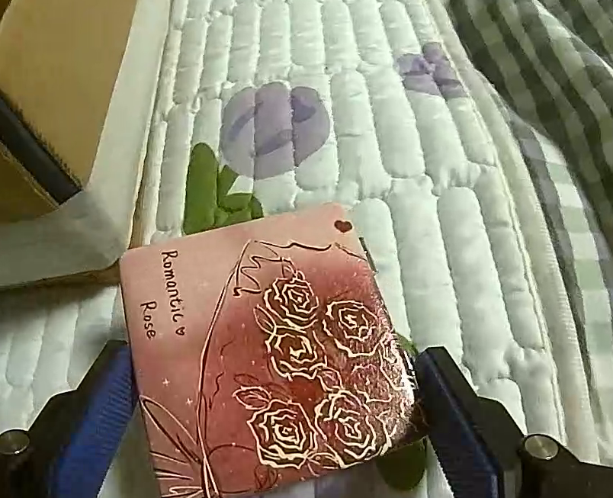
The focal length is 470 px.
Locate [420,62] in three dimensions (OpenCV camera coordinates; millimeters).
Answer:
(51, -80, 189)

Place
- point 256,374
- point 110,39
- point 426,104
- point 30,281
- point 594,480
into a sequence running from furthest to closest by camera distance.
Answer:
point 426,104
point 30,281
point 110,39
point 256,374
point 594,480

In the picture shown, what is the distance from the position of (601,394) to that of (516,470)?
0.207 ft

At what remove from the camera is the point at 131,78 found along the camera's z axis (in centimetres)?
15.0

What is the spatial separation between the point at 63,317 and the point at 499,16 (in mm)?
231

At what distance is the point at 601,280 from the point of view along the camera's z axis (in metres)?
0.127

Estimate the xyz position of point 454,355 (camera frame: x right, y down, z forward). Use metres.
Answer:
(0.042, 0.030, 0.126)

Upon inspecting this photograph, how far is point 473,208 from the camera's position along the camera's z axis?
5.81 inches

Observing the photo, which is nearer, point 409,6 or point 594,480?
point 594,480

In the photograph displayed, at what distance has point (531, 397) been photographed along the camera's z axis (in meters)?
0.116

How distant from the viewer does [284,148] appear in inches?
6.78

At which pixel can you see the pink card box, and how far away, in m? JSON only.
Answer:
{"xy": [271, 355], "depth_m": 0.109}

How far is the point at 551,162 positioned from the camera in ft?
0.502

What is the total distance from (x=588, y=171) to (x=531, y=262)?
4.9 centimetres

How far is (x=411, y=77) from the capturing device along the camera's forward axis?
0.602ft

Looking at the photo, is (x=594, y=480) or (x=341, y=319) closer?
(x=594, y=480)

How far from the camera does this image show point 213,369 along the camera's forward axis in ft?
0.352

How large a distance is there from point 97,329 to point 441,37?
0.194 metres
